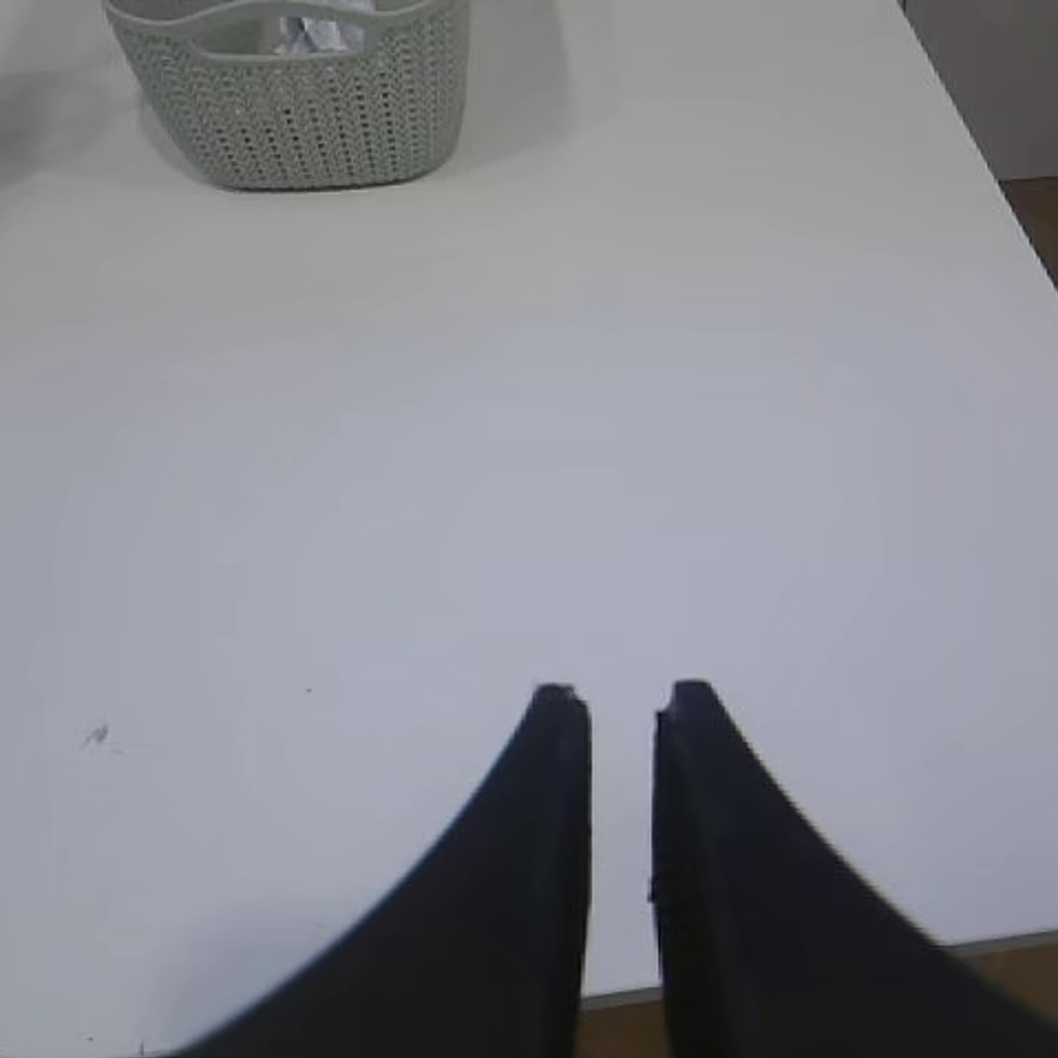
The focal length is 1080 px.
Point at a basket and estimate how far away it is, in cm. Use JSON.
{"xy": [261, 120], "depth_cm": 46.7}
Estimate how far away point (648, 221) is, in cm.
50.6
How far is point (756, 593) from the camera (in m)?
0.385
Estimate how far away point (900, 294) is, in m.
0.479
